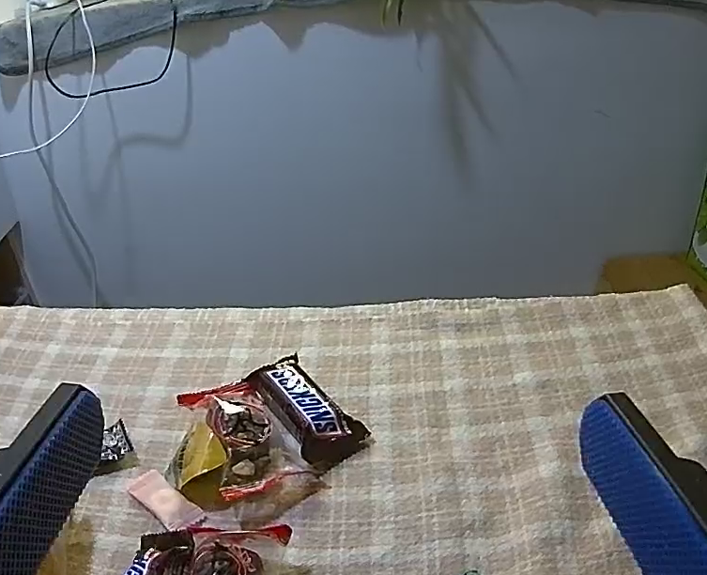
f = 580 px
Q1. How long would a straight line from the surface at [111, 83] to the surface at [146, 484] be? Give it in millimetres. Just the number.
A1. 622

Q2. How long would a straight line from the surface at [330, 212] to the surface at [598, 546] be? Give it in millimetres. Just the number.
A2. 653

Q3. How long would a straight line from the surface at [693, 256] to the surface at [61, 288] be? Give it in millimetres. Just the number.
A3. 1080

